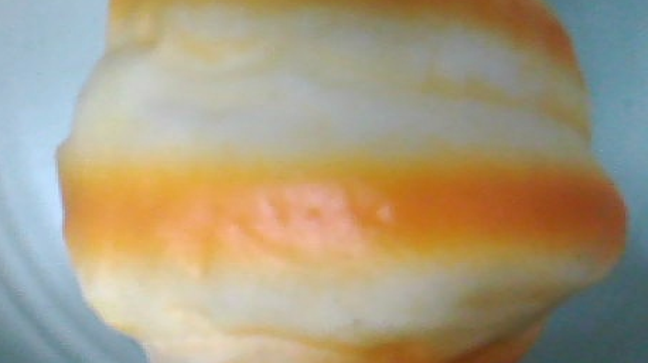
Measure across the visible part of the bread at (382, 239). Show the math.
Actual size ≈ 6.9 cm
Opposite edges: (67, 239), (623, 239)
Apparent size = 623 - 67 = 556 px
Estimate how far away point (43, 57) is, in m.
0.161
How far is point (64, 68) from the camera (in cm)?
16.2
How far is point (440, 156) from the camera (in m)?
0.075
